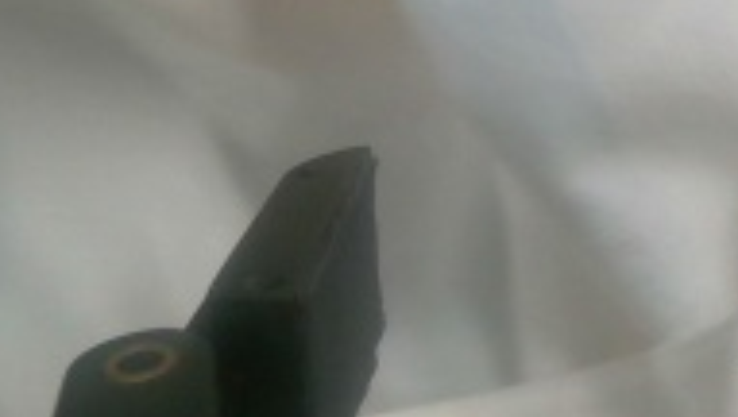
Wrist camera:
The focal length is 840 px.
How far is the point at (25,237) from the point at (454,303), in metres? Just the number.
0.108
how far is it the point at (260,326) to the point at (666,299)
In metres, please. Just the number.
0.151
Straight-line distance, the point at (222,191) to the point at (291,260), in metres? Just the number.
0.145
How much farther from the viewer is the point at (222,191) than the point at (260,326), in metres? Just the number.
0.147
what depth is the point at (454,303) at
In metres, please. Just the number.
0.213
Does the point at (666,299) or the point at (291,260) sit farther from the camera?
point at (666,299)
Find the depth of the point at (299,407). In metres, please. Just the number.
0.078
